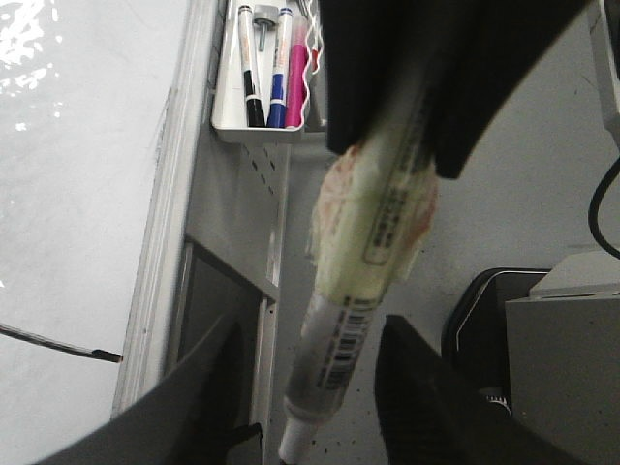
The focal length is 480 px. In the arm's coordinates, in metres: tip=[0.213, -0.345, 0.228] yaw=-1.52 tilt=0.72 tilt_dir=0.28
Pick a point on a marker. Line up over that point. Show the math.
Marker: pixel (246, 29)
Where the gripper would land: (309, 348)
Error right in the picture ≈ -0.111 m
Error up in the picture ≈ 0.323 m
Picture right, in the arm's axes = (cos(yaw), sin(yaw)) = (cos(-1.52), sin(-1.52)) = (0.051, -0.999)
Picture up, in the arm's axes = (-sin(yaw), cos(yaw)) = (0.999, 0.051)
Move = error right · picture right + error up · picture up = -0.111 · (0.051, -0.999) + 0.323 · (0.999, 0.051) = (0.317, 0.127) m
Target = tip + move = (0.213, -0.345) + (0.317, 0.127) = (0.530, -0.218) m
Distance to move = √(0.317² + 0.127²) = 0.341 m
Lined up before moving (within 0.02 m)? 0.341 ≥ 0.02, so no
